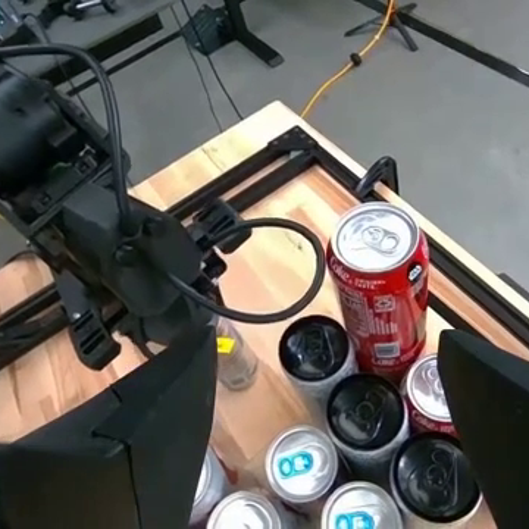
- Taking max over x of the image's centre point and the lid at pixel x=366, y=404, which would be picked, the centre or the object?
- The object
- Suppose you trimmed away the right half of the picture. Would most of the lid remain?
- No
